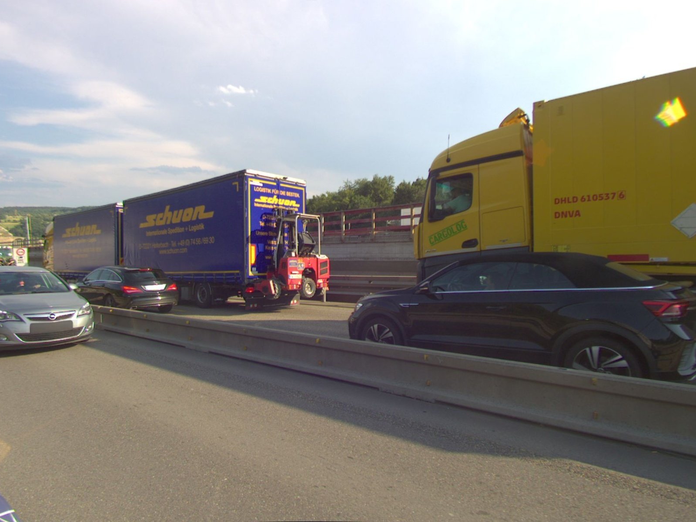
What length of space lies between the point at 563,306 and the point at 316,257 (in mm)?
8711

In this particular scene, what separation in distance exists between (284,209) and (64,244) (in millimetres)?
14636

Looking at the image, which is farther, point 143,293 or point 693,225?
point 143,293

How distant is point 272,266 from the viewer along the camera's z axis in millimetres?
12742

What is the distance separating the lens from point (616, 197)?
6.77m

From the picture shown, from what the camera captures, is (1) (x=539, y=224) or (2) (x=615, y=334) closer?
(2) (x=615, y=334)

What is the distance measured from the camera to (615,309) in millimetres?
4434

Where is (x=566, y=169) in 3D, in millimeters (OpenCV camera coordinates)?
(3415, -1402, 7145)

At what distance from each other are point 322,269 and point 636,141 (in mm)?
8235

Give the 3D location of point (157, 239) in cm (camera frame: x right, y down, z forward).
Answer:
(-695, -78, 1526)

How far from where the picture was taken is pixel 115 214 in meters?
17.3

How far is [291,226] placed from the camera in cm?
1317

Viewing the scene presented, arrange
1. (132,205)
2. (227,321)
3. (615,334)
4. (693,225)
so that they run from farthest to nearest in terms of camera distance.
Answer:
(132,205) → (227,321) → (693,225) → (615,334)

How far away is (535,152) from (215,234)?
9192mm

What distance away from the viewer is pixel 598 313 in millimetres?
4515

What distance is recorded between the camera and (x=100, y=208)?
1730 cm

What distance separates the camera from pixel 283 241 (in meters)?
13.1

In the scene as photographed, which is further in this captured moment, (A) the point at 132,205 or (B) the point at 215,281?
(A) the point at 132,205

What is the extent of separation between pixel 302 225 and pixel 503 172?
7.26 m

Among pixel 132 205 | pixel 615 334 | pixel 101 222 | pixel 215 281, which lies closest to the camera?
pixel 615 334

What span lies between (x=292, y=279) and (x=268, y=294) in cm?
80

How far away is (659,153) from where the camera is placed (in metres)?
6.45

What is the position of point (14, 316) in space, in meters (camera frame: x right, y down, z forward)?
(-5.79, 0.94, 7.09)
